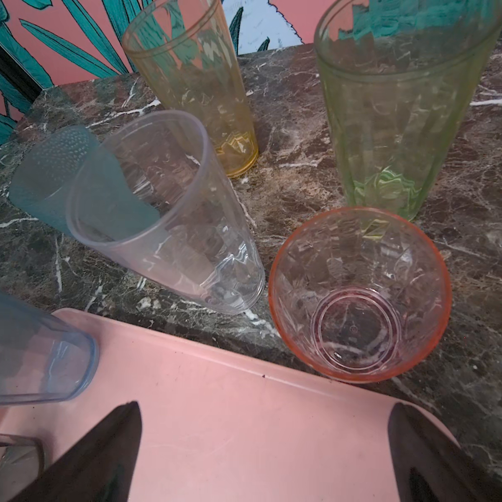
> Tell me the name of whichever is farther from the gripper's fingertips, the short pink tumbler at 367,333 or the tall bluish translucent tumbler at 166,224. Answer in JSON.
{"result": "short pink tumbler"}
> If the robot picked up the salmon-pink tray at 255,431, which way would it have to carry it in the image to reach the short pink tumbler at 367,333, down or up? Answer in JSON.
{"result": "up"}
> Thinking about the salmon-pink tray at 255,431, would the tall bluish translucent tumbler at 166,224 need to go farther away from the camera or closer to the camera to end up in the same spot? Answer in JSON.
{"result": "farther"}
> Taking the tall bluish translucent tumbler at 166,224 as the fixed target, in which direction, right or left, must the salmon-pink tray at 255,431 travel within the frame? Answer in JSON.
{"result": "left"}
